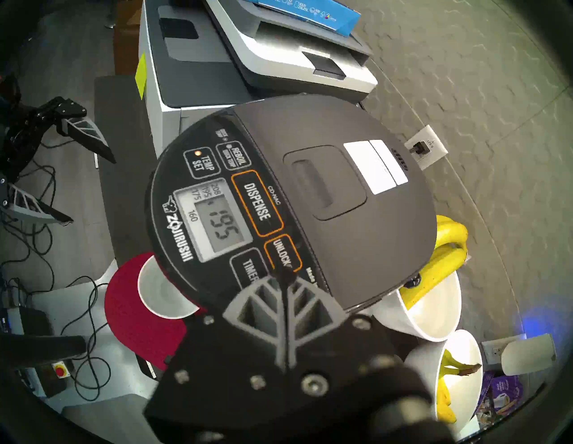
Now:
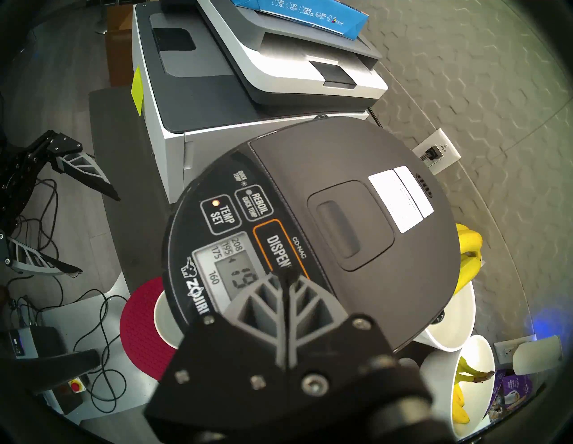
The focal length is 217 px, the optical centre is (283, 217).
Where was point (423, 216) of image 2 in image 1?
[396, 183]
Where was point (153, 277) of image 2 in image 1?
[142, 252]
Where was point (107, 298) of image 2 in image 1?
[97, 285]
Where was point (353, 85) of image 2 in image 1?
[342, 76]
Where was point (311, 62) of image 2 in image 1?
[304, 53]
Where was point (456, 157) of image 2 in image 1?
[443, 152]
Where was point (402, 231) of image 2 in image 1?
[375, 193]
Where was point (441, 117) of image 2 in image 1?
[430, 115]
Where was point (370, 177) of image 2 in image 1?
[345, 144]
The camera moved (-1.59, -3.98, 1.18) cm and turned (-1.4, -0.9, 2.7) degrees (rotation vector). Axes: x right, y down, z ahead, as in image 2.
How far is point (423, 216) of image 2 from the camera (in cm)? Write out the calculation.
Match in image 1: (396, 183)
Lens distortion: too large to triangulate
Depth by eye ≈ 18.3 cm
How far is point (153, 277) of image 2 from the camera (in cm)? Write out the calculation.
Match in image 1: (142, 252)
Lens distortion: too large to triangulate
Depth by eye ≈ 37.2 cm
